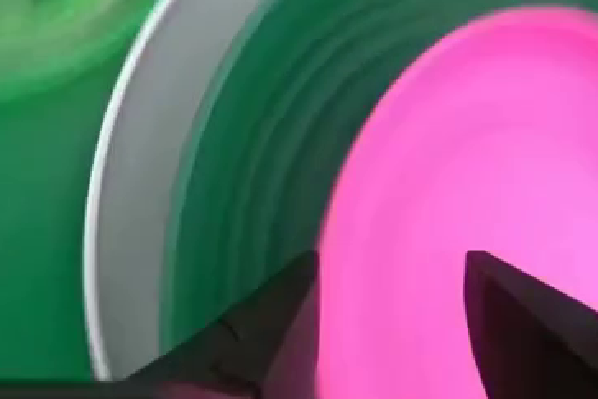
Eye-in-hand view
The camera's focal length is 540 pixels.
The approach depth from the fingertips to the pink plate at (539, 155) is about 3.6 inches.
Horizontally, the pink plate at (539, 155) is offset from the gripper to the right.
